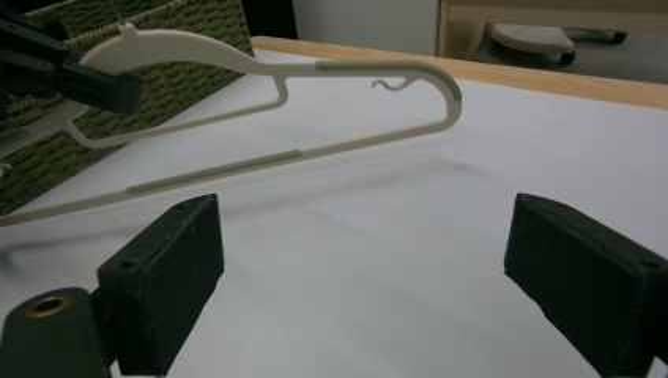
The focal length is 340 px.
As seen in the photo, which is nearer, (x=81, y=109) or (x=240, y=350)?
(x=240, y=350)

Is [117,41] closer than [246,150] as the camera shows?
Yes

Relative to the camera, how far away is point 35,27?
21.2 cm

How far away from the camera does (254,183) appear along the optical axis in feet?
1.045

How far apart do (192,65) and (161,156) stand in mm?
141

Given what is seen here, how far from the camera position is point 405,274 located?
0.743 feet

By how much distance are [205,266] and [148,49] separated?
18.0cm

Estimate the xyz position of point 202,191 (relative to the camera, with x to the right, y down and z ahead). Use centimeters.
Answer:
(-12.2, 0.1, 32.0)

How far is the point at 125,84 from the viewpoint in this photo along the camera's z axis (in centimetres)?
21.3

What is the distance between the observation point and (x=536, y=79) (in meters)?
0.411

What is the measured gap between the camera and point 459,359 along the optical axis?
18.3 cm

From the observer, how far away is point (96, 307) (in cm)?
6.2

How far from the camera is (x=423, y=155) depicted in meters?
0.313

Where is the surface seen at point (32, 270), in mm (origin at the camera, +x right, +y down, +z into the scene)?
(-244, 65, 276)

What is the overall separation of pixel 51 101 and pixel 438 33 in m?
1.377

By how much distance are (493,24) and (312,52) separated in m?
1.489

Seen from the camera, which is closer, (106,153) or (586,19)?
(106,153)

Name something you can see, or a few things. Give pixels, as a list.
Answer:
- hanger (301, 118)
